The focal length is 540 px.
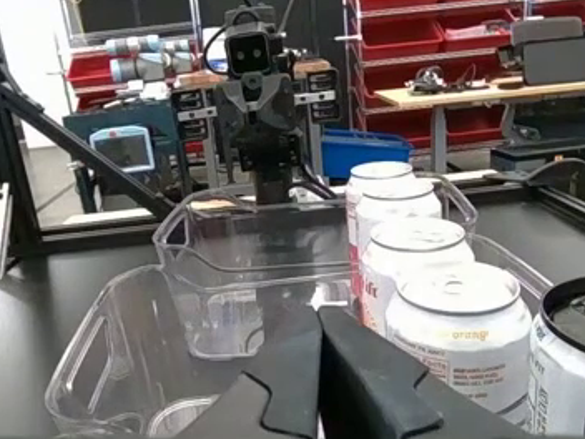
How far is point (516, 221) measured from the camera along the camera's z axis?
70.4 centimetres

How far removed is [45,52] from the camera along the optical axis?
3.833 m

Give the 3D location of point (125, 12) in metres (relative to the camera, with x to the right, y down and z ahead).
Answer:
(-1.134, -1.398, 3.606)

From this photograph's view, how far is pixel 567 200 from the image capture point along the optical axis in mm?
733

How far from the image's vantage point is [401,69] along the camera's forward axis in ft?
10.641

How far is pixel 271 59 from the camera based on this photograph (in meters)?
0.576

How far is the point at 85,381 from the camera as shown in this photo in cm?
27.9

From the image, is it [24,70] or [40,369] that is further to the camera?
[24,70]

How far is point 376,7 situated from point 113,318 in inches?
126.85

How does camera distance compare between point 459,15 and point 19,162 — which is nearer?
point 19,162

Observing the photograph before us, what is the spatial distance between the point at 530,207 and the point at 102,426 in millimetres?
655

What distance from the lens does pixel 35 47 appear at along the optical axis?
12.550 ft

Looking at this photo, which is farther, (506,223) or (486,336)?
(506,223)

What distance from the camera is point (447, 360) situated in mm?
232

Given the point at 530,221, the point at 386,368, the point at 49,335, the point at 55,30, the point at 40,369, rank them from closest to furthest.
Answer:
the point at 386,368
the point at 40,369
the point at 49,335
the point at 530,221
the point at 55,30

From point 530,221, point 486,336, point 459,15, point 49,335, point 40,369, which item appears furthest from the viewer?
point 459,15

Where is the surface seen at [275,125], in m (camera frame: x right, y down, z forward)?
(-0.019, -0.095, 0.551)

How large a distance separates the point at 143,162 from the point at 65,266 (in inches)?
63.34

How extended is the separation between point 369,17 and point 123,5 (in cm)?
165.6

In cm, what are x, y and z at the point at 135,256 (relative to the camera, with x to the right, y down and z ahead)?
(-21.1, 5.0, 71.0)

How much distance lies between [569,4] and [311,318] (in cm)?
381.3

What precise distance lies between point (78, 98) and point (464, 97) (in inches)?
75.93

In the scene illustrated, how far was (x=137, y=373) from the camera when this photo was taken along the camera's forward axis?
36.0 centimetres
